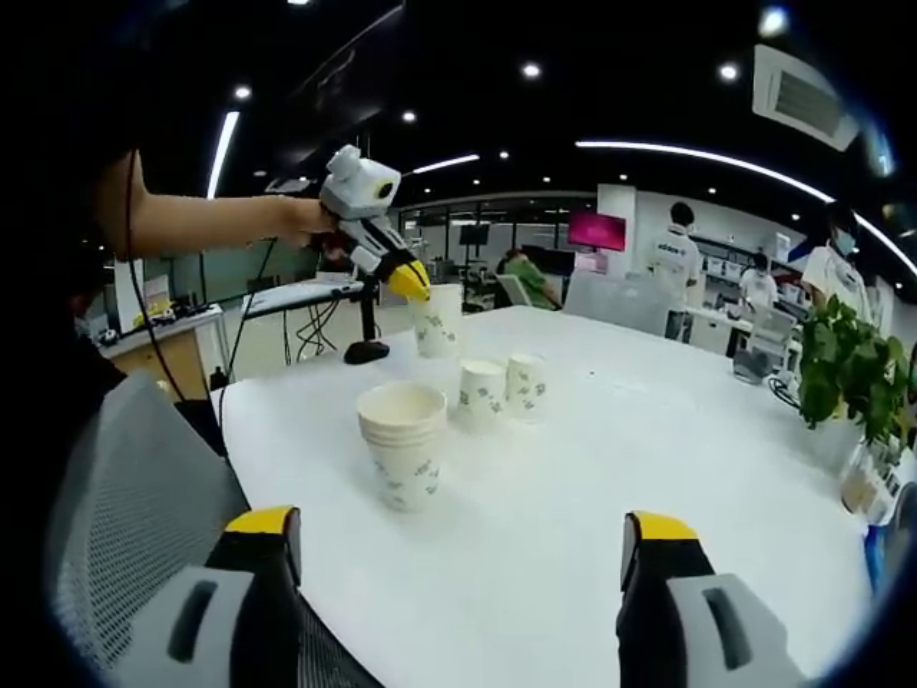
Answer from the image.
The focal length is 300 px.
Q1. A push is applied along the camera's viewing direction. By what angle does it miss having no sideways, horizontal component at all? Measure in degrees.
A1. 73°

